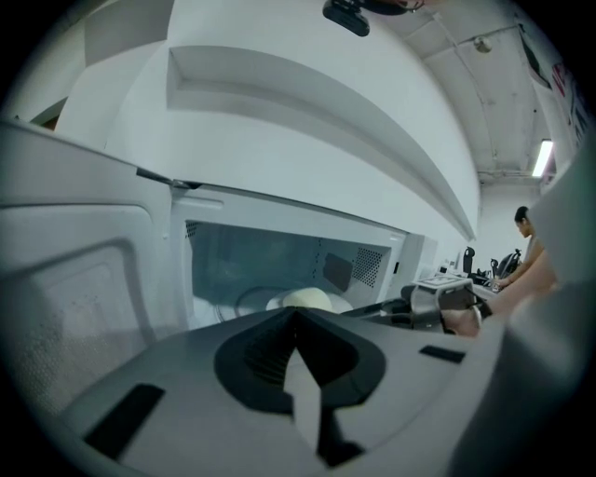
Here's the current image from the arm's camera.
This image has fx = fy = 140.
Guess how far pixel x=398, y=138 is from the lens. [centimeters] Round it. Say it as you would aloud.
fifty centimetres

Is it pixel x=243, y=281 or pixel x=367, y=301 that's closer to the camera?
pixel x=367, y=301

Roughly how far is pixel x=182, y=209 from pixel x=243, y=281 in the actual scene? [centimeters] Round it. Say it as you would aloud.
thirty centimetres

quick q: pixel x=182, y=209 under 5 centimetres from the cam? Answer yes or no.
no

Distance of pixel x=209, y=183 relative to pixel x=244, y=183? [centimeters] Round it. Say it as you would aloud.
thirty-five centimetres

Tell me the depth offset from pixel x=209, y=183 to pixel x=244, y=183. [centimeters] Round it. Say it as you would aloud.
thirty-one centimetres

how far between pixel x=398, y=138 and pixel x=367, y=301
[centimeters] Round it. Say it as you would aloud.
seventy-four centimetres

From this vantage point, how far off is pixel x=177, y=231? [centimeters] Round it. Say it as you would aloud.
ten centimetres

